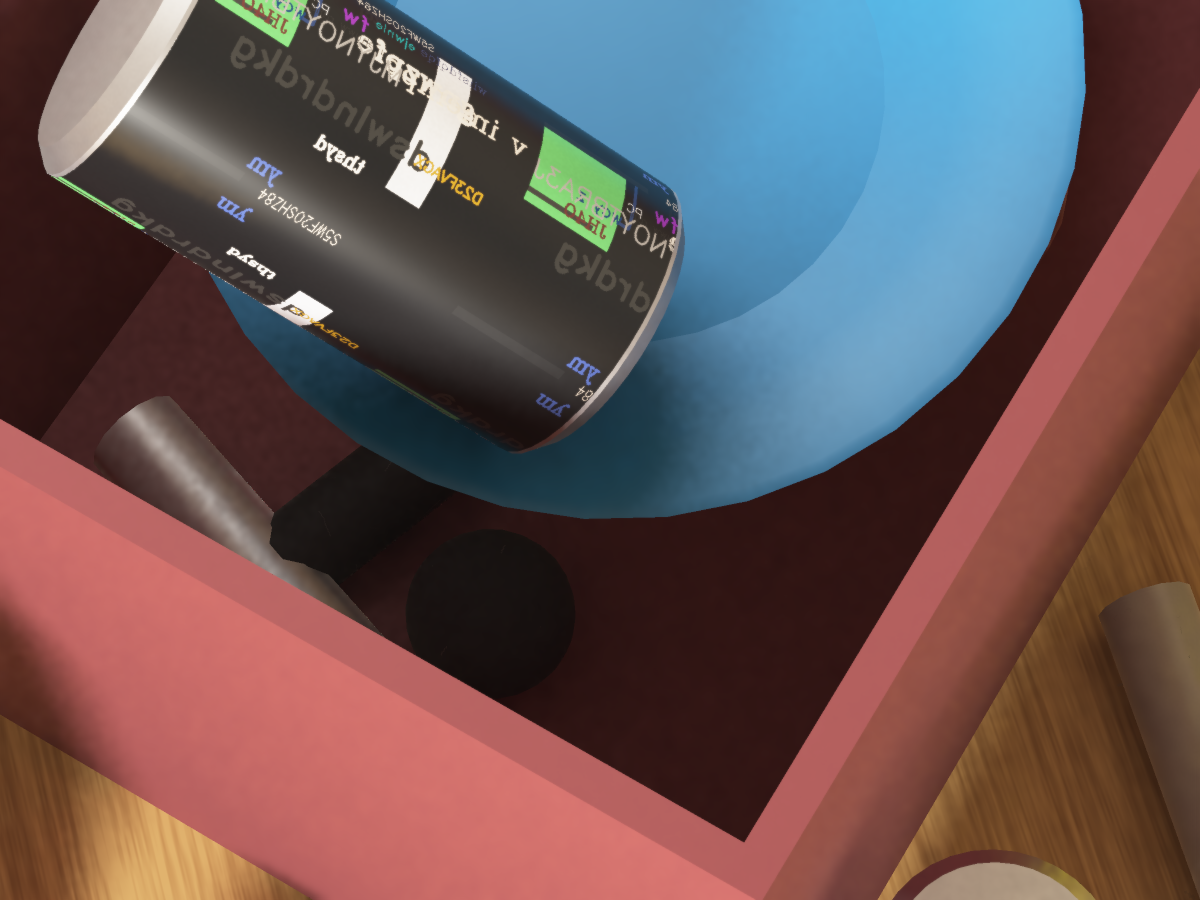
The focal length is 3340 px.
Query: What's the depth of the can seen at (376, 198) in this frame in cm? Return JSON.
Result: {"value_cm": 65.8}
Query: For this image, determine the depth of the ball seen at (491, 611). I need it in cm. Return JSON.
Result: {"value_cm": 82.3}
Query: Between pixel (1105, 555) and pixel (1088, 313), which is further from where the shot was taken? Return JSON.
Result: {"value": "pixel (1105, 555)"}
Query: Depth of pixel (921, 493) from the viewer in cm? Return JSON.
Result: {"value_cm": 87.8}
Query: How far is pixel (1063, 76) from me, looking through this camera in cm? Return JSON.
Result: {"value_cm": 72.9}
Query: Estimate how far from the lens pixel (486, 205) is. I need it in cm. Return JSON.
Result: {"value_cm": 66.7}
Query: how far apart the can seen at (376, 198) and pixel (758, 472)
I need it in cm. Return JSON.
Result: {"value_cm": 11.1}
